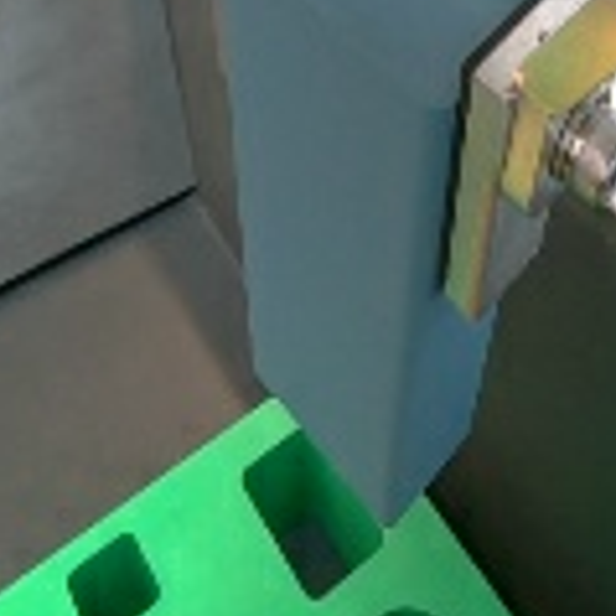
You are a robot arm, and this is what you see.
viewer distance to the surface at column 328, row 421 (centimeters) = 18.6
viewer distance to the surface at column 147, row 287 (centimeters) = 44.4
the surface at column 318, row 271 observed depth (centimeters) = 15.8
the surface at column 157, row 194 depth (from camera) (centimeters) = 47.3
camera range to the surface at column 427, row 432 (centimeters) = 17.5
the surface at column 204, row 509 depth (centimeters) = 31.1
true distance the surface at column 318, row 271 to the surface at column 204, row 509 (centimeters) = 17.0
